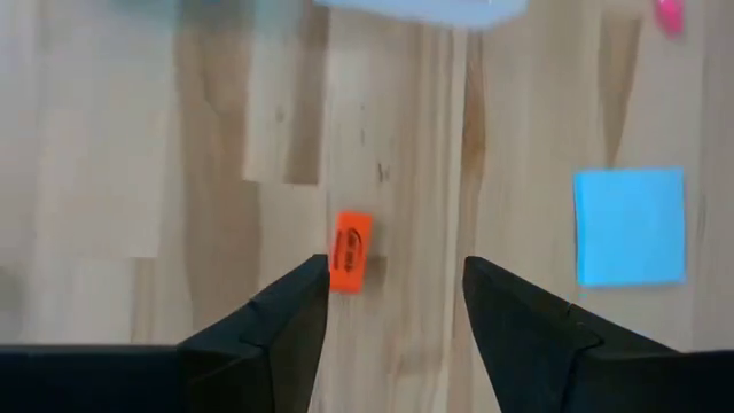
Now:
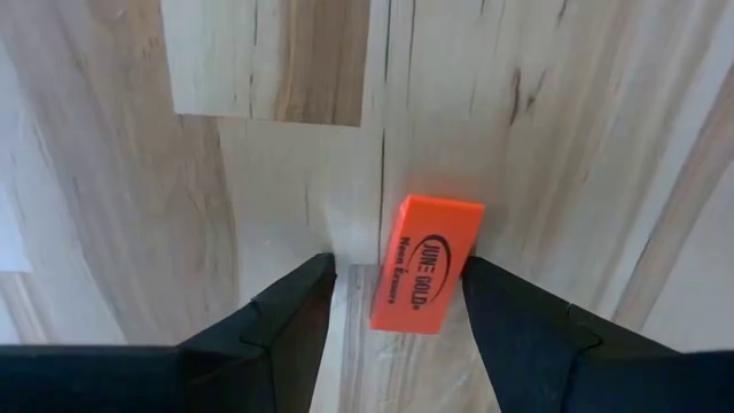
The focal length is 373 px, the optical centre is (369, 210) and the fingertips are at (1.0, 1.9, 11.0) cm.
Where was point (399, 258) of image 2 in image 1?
[337, 244]
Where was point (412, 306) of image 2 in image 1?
[346, 271]
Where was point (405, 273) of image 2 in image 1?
[341, 252]
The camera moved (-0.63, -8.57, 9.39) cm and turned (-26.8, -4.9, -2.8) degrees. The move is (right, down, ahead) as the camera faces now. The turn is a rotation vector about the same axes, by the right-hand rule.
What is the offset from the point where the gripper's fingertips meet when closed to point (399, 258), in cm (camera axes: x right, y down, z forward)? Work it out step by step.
Match in image 1: (337, 244)
Lens distortion: small
Corrected for the turn = (337, 244) rotated by (26.8, 4.9, 2.8) degrees = (371, 62)
Parallax in y = 62 - 258 = -196 px
Pixels from centre = 62 - 210 = -148 px
Depth = (focal length * move down - pixels from centre * move ahead) / parallax = (373 * (-8.57) - (-148) * 9.39) / (-196) = (-3196.61 - (-1389.72)) / (-196) = -1806.89 / (-196) = 9.2 cm
Right of the camera = (x - centre x) * depth / focal length = (399 - 369) * 9.2 / 373 = 0.7 cm
Down from the camera = (y - centre y) * depth / focal length = (258 - 210) * 9.2 / 373 = 1.2 cm
Offset = (right, down, depth) - fingertips = (0.7, 1.2, 9.2) - (1.0, 1.9, 11.0) = (-0.3, -0.7, -1.8) cm
Would closing now pinch that exact spot? maybe
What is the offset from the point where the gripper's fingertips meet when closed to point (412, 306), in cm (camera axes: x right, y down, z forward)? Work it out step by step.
Match in image 1: (346, 271)
Lens distortion: small
Corrected for the turn = (346, 271) rotated by (26.8, 4.9, 2.8) degrees = (380, 92)
Parallax in y = 92 - 306 = -214 px
Pixels from centre = 92 - 210 = -118 px
Depth = (focal length * move down - pixels from centre * move ahead) / parallax = (373 * (-8.57) - (-118) * 9.39) / (-214) = (-3196.61 - (-1108.02)) / (-214) = -2088.59 / (-214) = 9.8 cm
Right of the camera = (x - centre x) * depth / focal length = (412 - 369) * 9.8 / 373 = 1.1 cm
Down from the camera = (y - centre y) * depth / focal length = (306 - 210) * 9.8 / 373 = 2.5 cm
Offset = (right, down, depth) - fingertips = (1.1, 2.5, 9.8) - (1.0, 1.9, 11.0) = (0.1, 0.6, -1.2) cm
Would closing now pinch that exact spot? yes
